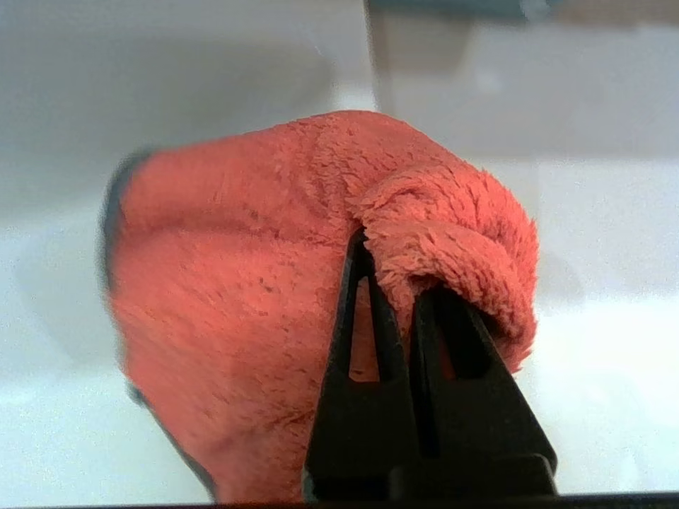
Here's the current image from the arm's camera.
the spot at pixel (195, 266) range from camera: 121 mm
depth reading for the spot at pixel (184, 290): 120 mm
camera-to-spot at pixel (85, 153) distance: 199 mm
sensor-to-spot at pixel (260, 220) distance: 123 mm
